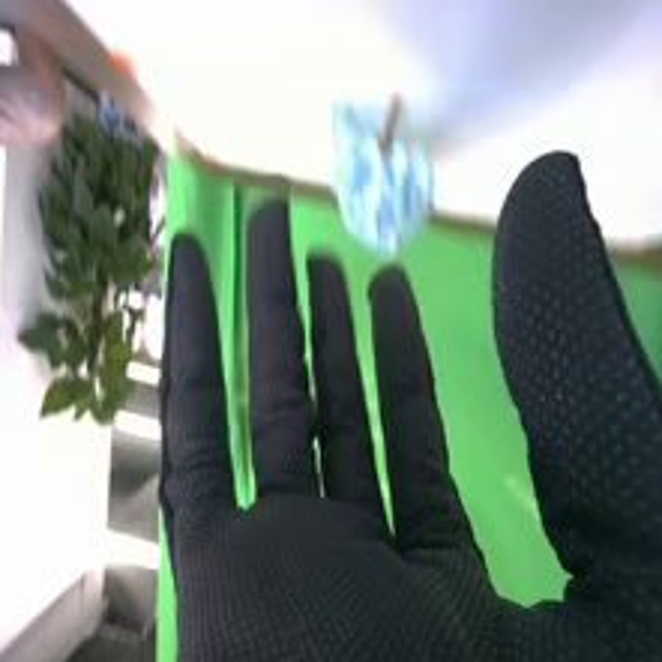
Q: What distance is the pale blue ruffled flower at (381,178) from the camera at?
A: roughly 0.11 m
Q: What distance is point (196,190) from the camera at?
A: roughly 1.11 m
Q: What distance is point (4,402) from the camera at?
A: roughly 2.14 m
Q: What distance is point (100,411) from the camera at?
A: roughly 2.36 m
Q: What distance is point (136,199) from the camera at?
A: roughly 2.34 m
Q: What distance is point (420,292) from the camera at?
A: roughly 1.06 m
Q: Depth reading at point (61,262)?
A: roughly 2.24 m
